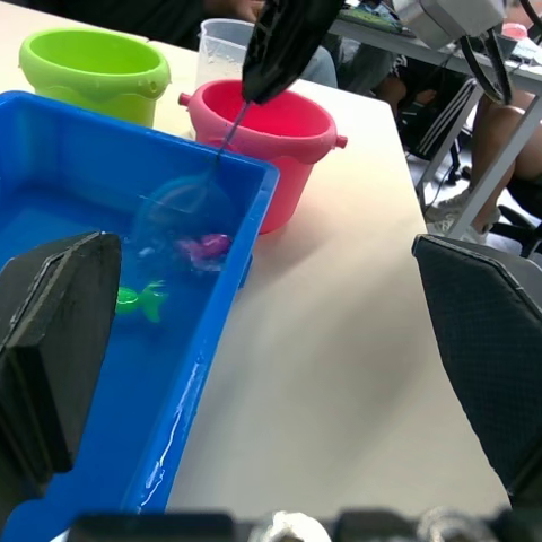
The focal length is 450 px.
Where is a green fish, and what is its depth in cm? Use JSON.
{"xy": [150, 298], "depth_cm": 25.9}
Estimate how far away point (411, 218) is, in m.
0.445
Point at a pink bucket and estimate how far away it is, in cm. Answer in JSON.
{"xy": [296, 141], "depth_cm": 29.7}
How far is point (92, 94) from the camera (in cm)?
31.7
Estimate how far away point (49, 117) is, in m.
0.295
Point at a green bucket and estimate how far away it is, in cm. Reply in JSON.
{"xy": [136, 79], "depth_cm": 33.0}
